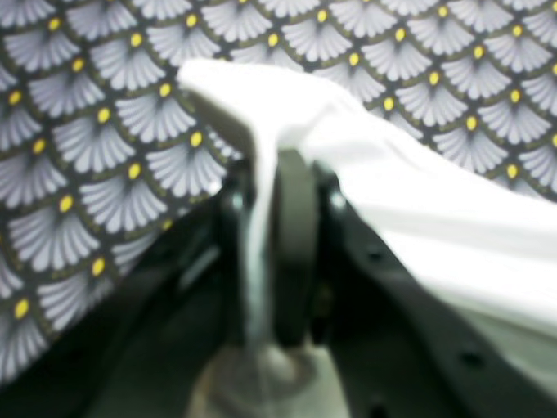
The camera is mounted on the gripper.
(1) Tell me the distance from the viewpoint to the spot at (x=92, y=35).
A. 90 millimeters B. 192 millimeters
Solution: B
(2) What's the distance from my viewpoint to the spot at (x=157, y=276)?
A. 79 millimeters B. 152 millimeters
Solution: A
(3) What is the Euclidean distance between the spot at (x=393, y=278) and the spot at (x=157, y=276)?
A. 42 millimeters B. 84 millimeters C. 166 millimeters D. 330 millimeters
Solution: A
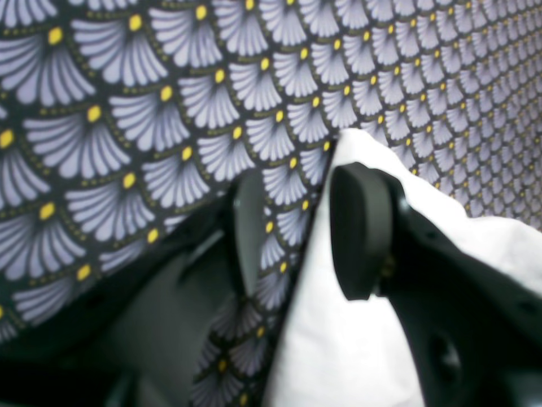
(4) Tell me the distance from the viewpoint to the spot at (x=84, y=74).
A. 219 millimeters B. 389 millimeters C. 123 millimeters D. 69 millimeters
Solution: C
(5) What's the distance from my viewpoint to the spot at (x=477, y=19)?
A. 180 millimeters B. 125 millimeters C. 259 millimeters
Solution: C
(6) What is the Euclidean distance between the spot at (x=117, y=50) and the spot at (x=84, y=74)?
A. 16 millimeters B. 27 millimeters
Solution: A
